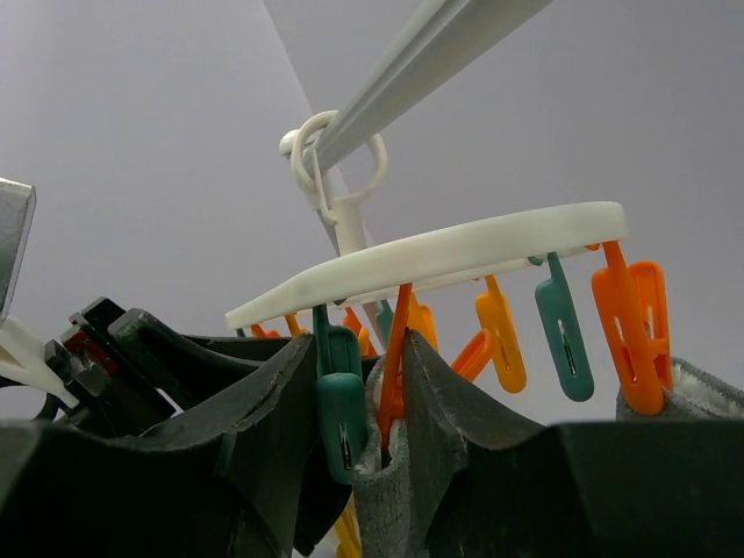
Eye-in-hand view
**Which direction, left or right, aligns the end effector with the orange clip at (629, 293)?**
right

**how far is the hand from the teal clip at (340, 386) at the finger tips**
1.7 centimetres

